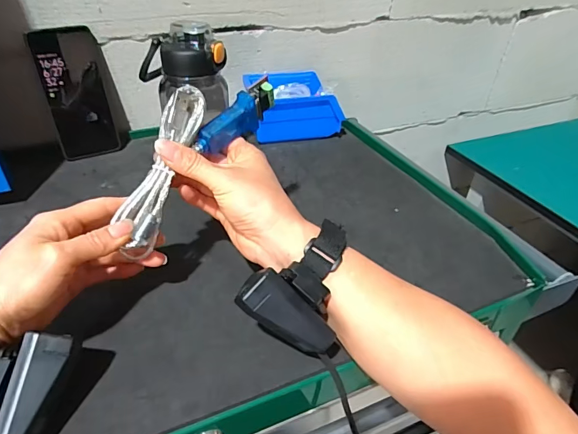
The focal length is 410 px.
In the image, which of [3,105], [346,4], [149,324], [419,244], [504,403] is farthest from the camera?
[346,4]

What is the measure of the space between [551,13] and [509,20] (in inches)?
4.39

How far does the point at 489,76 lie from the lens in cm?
88.4

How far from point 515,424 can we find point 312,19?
59.3 cm

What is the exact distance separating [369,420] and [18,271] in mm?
373

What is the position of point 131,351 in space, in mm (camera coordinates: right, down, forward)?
(-124, 107, 314)

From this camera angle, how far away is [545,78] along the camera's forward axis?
96.7cm

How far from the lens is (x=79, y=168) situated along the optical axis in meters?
0.531

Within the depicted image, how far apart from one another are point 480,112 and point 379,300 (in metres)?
0.787

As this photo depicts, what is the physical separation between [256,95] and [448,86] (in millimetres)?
635

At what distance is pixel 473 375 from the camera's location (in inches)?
10.65

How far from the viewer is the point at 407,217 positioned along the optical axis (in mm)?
475

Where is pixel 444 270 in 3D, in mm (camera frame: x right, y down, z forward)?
(153, 53, 406)

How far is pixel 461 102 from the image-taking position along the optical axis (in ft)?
2.936

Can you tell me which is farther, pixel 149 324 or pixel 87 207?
pixel 149 324

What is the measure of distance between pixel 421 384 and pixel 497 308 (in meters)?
0.152

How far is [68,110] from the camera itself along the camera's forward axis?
744 millimetres

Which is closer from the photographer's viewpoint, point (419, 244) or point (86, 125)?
point (419, 244)

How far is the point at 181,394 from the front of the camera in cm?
28.6

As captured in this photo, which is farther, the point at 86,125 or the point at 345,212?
the point at 86,125

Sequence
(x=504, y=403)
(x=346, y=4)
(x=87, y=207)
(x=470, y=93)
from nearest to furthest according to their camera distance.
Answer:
1. (x=504, y=403)
2. (x=87, y=207)
3. (x=346, y=4)
4. (x=470, y=93)

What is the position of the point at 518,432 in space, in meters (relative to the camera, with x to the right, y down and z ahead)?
(0.144, 0.135, 0.257)

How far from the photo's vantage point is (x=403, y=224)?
46.2cm
